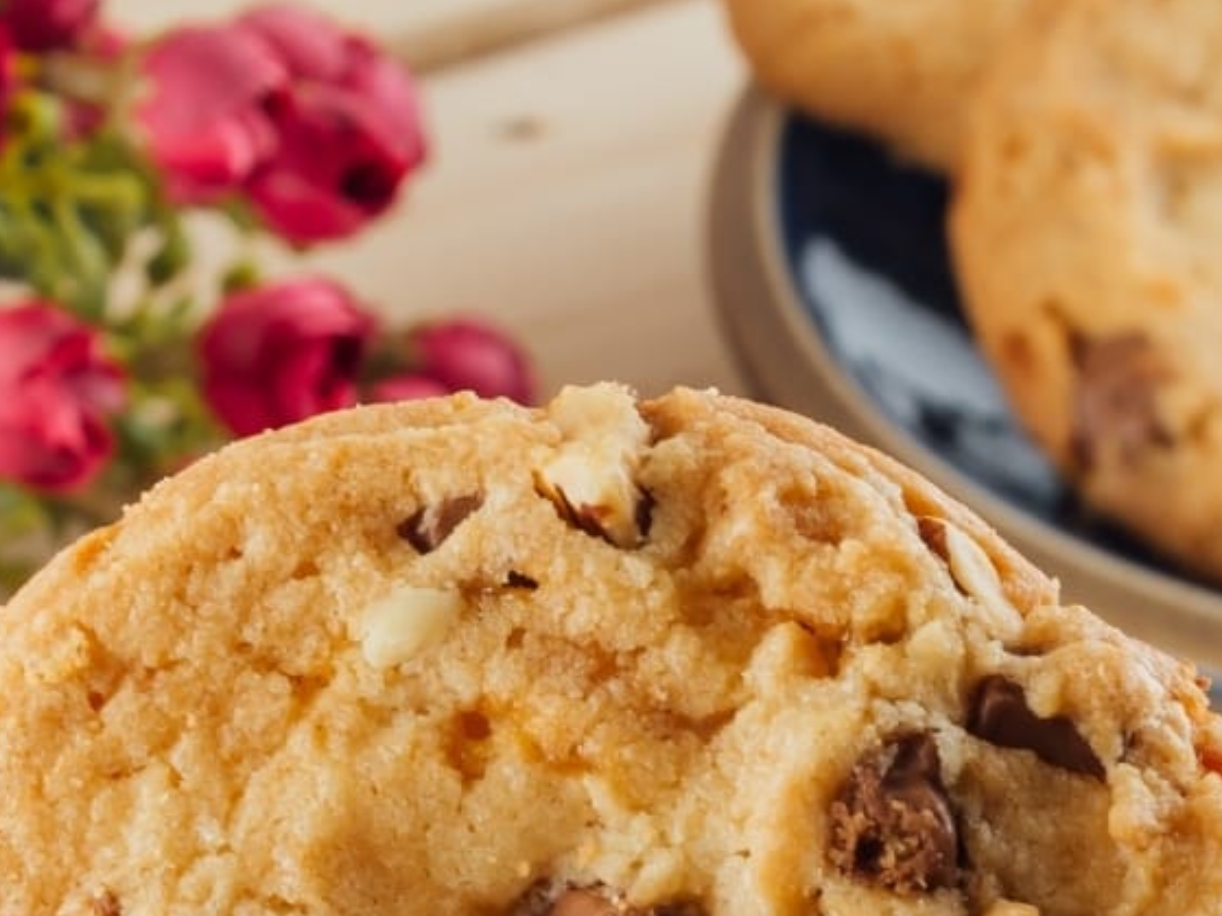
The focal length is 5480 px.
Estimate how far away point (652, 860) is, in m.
0.324
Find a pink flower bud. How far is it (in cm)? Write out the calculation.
Pixel: (331, 125)
Endpoints: (322, 14), (342, 239)
Span in the image = sqrt((342 - 322)**2 + (239 - 14)**2) = 226 px
True span ~ 1.9 cm
Distance = focal length * true span / span in the image = 5480 * 1.9 / 226 = 46.1 cm
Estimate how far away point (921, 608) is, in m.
0.324
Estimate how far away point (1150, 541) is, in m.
0.474
